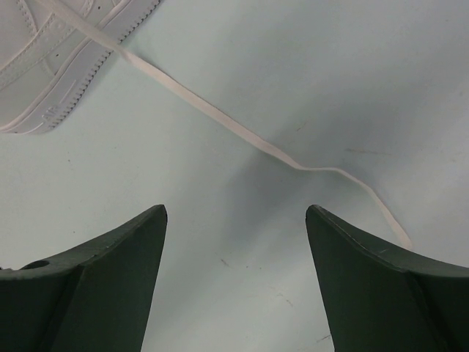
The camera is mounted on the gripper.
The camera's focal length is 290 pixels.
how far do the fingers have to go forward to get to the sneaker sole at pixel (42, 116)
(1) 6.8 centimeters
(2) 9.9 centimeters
2
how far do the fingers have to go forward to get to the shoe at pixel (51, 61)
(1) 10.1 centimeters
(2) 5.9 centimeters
1
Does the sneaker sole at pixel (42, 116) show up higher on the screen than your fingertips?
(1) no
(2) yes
2
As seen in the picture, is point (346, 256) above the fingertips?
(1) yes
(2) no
2
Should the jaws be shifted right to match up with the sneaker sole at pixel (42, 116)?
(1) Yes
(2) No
2
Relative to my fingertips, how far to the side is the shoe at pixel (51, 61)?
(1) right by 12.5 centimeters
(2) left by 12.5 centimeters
2
